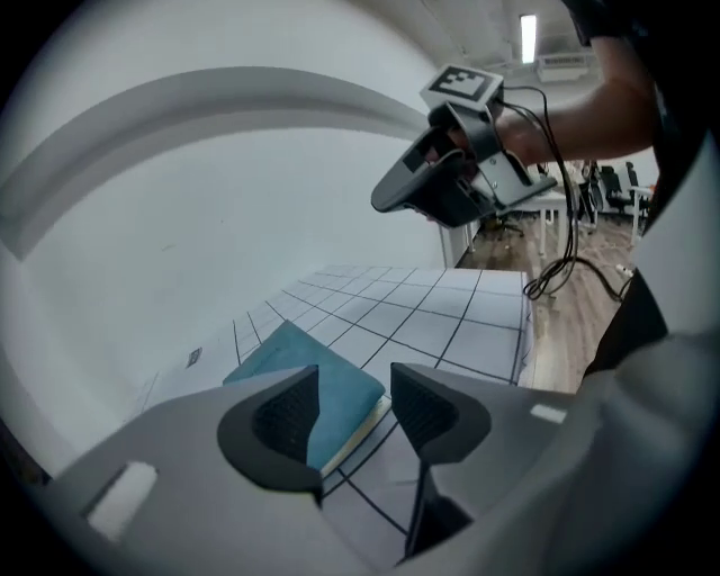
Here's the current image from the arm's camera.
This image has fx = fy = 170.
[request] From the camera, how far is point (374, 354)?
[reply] 18.6 cm
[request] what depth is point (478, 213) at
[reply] 16.2 cm
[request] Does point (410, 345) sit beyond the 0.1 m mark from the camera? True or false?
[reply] true
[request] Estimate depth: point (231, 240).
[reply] 43.1 cm
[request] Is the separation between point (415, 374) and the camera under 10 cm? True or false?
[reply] true
